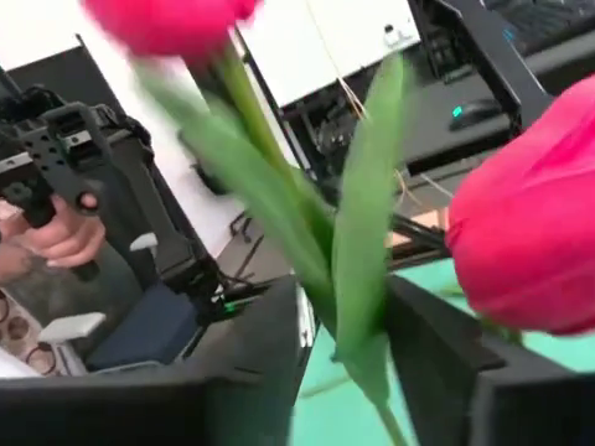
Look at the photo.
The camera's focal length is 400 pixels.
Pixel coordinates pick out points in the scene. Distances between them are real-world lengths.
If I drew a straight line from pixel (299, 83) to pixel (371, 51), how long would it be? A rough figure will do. Approximately 59cm.
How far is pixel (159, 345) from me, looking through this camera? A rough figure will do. Roughly 148cm.
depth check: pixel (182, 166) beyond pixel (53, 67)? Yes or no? yes
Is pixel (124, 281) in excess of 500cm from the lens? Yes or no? no
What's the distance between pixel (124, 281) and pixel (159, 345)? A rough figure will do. Best guess: 60cm.
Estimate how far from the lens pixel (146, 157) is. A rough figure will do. 75cm or so.
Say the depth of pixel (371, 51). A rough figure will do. 289cm.
